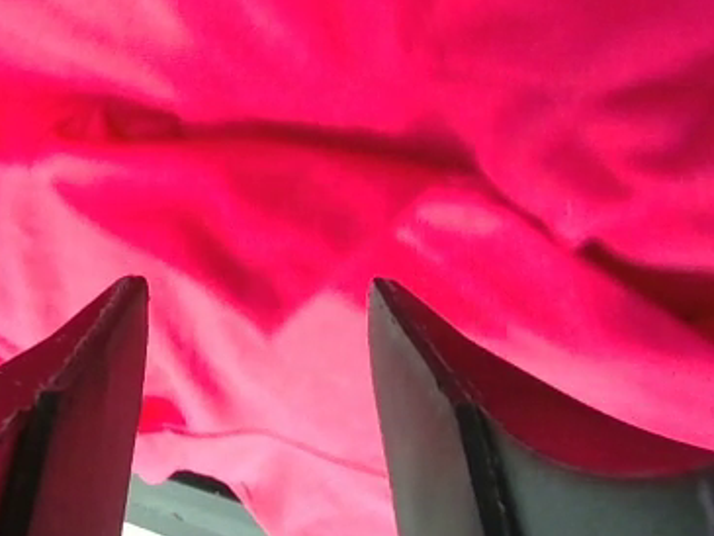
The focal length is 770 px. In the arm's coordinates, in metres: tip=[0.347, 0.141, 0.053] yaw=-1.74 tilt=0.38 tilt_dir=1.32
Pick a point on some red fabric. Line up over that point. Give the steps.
Red fabric: pixel (263, 12)
Spot straight below the gripper: (312, 173)
Offset right in the picture ≈ -0.012 m
Offset up in the picture ≈ 0.039 m
Picture right, in the arm's axes = (cos(yaw), sin(yaw)) = (cos(-1.74), sin(-1.74)) = (-0.168, -0.986)
Picture up, in the arm's axes = (-sin(yaw), cos(yaw)) = (0.986, -0.168)
Move = offset right × picture right + offset up × picture up = -0.012 × (-0.168, -0.986) + 0.039 × (0.986, -0.168) = (0.040, 0.005) m
Target = tip + move = (0.347, 0.141) + (0.040, 0.005) = (0.387, 0.146) m
Length of the move = √(0.040² + 0.005²) = 0.040 m
Lined up already (within 0.02 m)? 0.040 ≥ 0.02, so no
